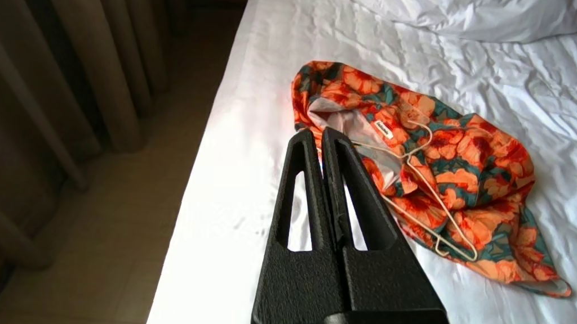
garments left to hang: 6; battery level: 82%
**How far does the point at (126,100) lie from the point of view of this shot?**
126.0 centimetres

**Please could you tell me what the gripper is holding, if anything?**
Nothing that can be seen

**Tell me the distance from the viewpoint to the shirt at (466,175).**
67.8 centimetres

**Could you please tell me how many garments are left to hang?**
6 garments

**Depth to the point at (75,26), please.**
95.5 centimetres

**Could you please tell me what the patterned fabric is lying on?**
A bed with white bedding

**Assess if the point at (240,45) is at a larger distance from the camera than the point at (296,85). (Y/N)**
Y

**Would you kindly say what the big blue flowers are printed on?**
The flowers are orange, not blue; they're on the fabric

